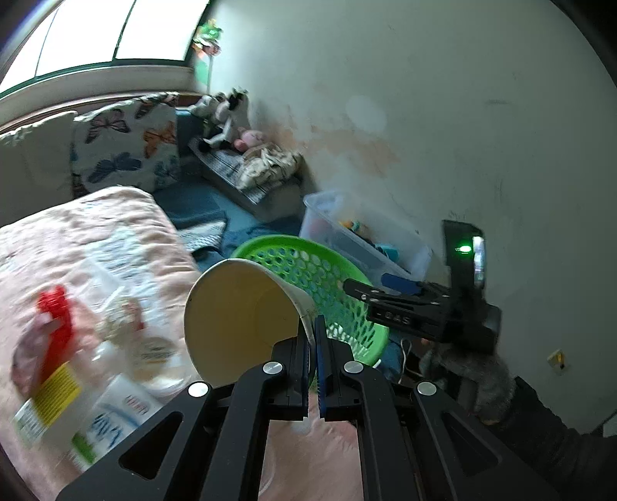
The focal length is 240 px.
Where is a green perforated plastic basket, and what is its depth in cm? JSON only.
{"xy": [303, 263], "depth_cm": 46.2}
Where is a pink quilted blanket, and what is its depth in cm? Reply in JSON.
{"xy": [318, 461], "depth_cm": 17.6}
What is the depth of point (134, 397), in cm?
13.2
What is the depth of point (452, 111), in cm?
59.4
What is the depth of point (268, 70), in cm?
93.8
